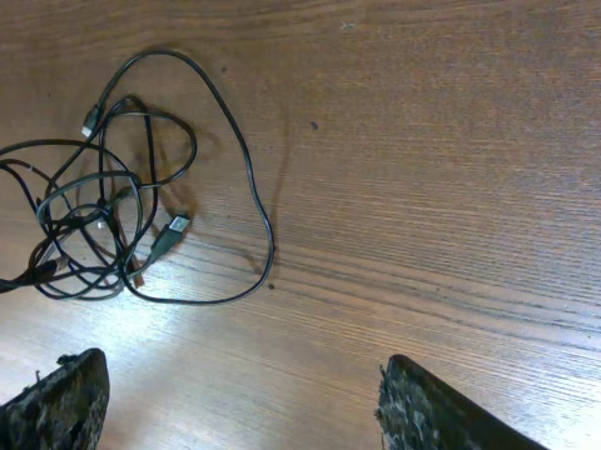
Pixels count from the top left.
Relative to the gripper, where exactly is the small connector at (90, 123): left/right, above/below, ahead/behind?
133 mm left, 8 mm up and 267 mm forward

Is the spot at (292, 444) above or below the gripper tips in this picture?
below

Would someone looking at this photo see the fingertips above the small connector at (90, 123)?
no

